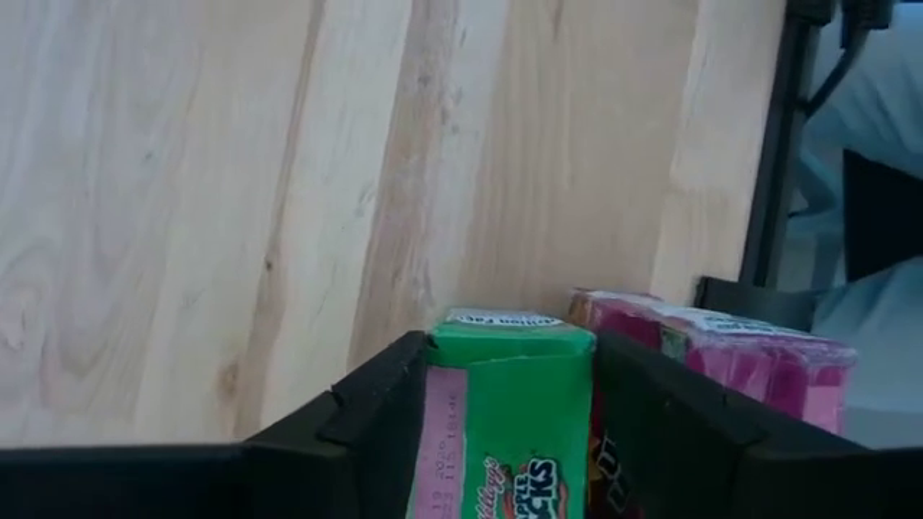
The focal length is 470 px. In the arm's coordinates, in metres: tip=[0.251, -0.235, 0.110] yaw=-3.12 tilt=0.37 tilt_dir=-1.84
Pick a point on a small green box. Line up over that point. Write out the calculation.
Small green box: at (508, 404)
Spot straight below the gripper: (508, 345)
Error right in the picture ≈ -0.001 m
Error up in the picture ≈ -0.012 m
Picture right, in the arm's axes = (cos(yaw), sin(yaw)) = (cos(-3.12), sin(-3.12)) = (-1.000, -0.022)
Picture up, in the arm's axes = (-sin(yaw), cos(yaw)) = (0.022, -1.000)
Move = error right × picture right + error up × picture up = -0.001 × (-1.000, -0.022) + (-0.012) × (0.022, -1.000) = (0.001, 0.012) m
Goal = tip + move = (0.251, -0.235) + (0.001, 0.012) = (0.252, -0.223) m
Distance to move = √(0.001² + 0.012²) = 0.012 m
Lined up before the move (within 0.02 m)? 0.012 < 0.02, so yes
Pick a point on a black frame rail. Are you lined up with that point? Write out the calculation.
Black frame rail: at (772, 137)
Spot straight below the gripper: (508, 345)
Error right in the picture ≈ 0.159 m
Error up in the picture ≈ 0.085 m
Picture right, in the arm's axes = (cos(yaw), sin(yaw)) = (cos(-3.12), sin(-3.12)) = (-1.000, -0.022)
Picture up, in the arm's axes = (-sin(yaw), cos(yaw)) = (0.022, -1.000)
Move = error right × picture right + error up × picture up = 0.159 × (-1.000, -0.022) + 0.085 × (0.022, -1.000) = (-0.157, -0.088) m
Goal = tip + move = (0.251, -0.235) + (-0.157, -0.088) = (0.094, -0.323) m
Distance to move = √((-0.157)² + (-0.088)²) = 0.180 m
Lined up (within 0.02 m)? 0.180 ≥ 0.02, so no
